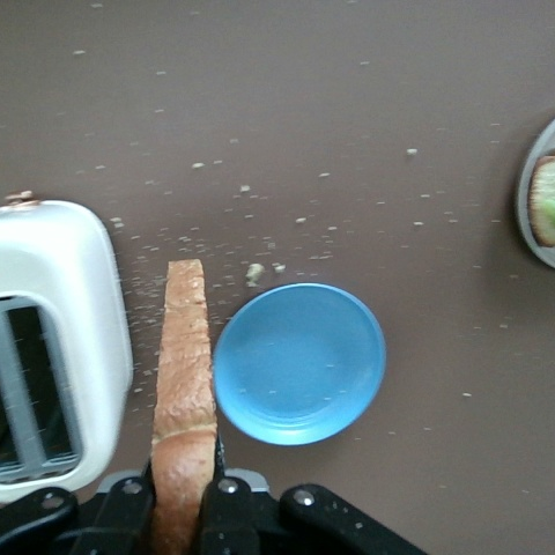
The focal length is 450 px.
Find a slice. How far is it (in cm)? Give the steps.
Location: (185, 428)
Edge pixels: (157, 406), (214, 410)
Apparent size = sqrt((214 - 157)**2 + (410 - 406)**2) = 57 px
Real size ~ 1.8 cm
Distance from the camera = focal length * real size / apparent size = 450 * 1.8 / 57 = 14.2 cm
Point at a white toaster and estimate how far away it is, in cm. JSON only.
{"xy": [16, 353], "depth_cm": 32.6}
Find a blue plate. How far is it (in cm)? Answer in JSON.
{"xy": [298, 359], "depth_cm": 52.0}
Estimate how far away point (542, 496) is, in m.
0.62
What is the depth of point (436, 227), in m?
0.50
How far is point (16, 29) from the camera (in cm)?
40.7
